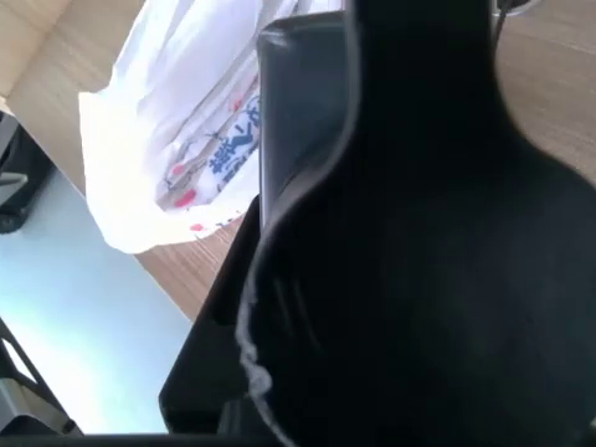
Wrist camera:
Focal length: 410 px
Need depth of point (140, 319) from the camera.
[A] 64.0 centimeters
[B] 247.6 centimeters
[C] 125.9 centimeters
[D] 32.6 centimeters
C
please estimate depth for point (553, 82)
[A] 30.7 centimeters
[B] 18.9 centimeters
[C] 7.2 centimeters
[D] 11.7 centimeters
A
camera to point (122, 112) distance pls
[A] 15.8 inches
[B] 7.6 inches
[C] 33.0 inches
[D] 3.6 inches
A
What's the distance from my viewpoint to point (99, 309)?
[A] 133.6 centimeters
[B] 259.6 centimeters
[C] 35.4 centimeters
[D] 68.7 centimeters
A
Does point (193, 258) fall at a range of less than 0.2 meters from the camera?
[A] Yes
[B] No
B
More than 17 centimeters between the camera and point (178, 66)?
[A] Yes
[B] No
A
